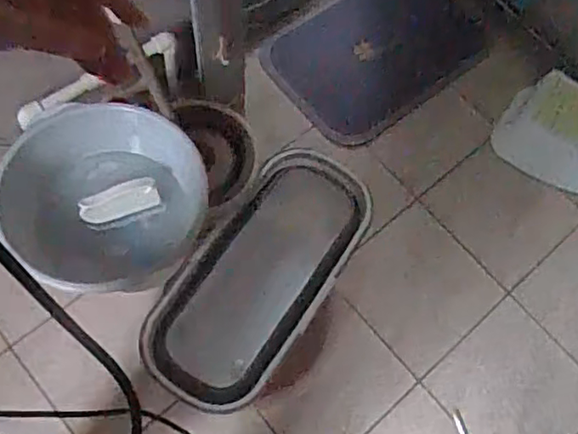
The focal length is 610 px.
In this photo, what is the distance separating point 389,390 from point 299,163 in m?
0.521

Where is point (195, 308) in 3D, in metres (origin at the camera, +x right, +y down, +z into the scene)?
(-0.200, 0.195, 1.299)

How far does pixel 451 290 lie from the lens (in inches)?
56.81

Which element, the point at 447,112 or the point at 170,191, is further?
the point at 447,112

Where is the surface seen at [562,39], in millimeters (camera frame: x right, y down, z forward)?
(627, -406, 1398)

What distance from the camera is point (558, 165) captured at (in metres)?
1.516

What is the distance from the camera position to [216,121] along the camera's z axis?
4.365 feet

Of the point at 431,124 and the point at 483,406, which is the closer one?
the point at 483,406

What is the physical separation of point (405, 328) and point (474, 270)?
22.1cm

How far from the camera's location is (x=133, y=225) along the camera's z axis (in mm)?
1136

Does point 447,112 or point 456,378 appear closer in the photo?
point 456,378

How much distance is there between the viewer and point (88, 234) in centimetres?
111.7

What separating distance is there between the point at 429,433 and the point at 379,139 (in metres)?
0.720

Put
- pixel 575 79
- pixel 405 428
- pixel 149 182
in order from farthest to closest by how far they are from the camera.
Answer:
pixel 575 79 > pixel 405 428 > pixel 149 182

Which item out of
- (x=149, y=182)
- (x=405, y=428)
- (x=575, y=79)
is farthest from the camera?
(x=575, y=79)

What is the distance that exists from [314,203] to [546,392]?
650 millimetres

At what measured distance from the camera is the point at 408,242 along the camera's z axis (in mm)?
1492

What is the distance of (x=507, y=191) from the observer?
1.575 metres

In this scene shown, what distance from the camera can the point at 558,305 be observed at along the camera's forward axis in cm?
153.2

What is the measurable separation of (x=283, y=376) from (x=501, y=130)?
0.833m

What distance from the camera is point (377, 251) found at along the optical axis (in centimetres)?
150.0

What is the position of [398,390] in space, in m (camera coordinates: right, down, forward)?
(0.232, 0.367, 1.293)
